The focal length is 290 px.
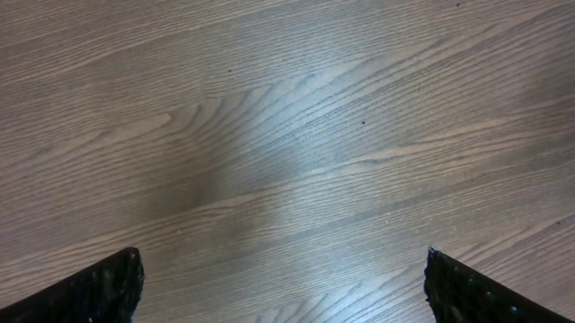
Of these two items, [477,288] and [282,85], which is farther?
[282,85]

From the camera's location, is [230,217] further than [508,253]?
No

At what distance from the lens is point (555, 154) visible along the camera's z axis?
0.40 m

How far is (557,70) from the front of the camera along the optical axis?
396mm

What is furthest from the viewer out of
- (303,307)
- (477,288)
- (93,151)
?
(303,307)

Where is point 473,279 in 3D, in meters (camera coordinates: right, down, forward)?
(0.047, 0.030, 0.073)

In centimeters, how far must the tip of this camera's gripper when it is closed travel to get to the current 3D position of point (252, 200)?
28.3

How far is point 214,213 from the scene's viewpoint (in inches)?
14.63

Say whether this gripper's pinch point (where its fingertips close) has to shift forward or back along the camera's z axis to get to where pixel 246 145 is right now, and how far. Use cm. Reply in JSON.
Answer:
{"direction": "forward", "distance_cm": 27.4}

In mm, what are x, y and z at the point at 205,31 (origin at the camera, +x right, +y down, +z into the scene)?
(-103, -160, 358)

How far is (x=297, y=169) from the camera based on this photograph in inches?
14.81

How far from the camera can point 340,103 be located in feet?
1.23

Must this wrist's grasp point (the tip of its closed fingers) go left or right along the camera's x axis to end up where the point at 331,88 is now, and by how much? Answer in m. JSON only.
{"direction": "right", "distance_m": 0.055}

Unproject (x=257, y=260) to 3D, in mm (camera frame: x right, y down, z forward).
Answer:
(-41, 129, 380)

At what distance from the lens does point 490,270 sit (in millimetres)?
407

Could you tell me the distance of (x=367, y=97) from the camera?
37.8cm

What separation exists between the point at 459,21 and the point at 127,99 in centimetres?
43.7

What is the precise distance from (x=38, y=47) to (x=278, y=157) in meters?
0.32

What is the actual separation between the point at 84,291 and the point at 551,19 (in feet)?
1.84

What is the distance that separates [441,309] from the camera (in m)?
0.09

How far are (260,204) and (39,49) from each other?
322 mm

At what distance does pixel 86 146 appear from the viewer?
35.5cm

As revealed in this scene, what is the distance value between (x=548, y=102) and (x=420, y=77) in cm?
18.7

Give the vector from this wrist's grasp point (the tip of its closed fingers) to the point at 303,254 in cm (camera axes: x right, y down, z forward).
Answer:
(2.0, 8.8, 28.9)

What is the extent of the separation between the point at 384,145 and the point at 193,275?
11.78 inches

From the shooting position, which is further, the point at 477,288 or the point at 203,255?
the point at 203,255

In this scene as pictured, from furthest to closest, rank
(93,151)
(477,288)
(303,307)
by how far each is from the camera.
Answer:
(303,307) > (93,151) > (477,288)
